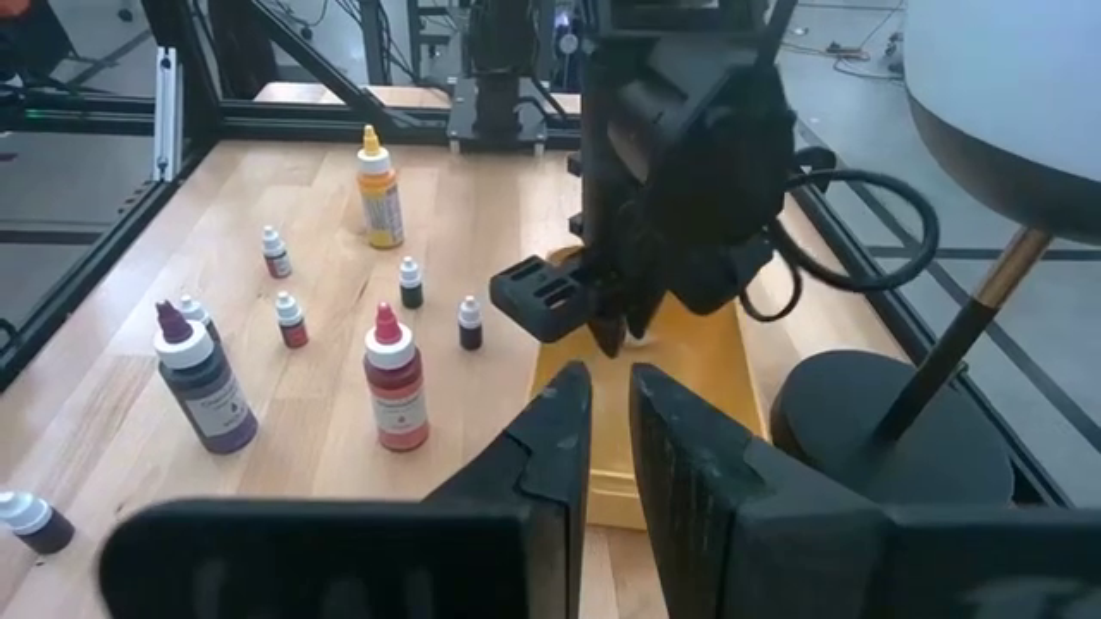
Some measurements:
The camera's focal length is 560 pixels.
Q: To help someone find the bottle near (391, 358), should I tell them to look left of the white cap near (31, 506) in the image?
A: No
Q: When swapping the bottle near (391, 358) and the white cap near (31, 506), which object travels toward the left of the frame: the white cap near (31, 506) or the bottle near (391, 358)?
A: The bottle
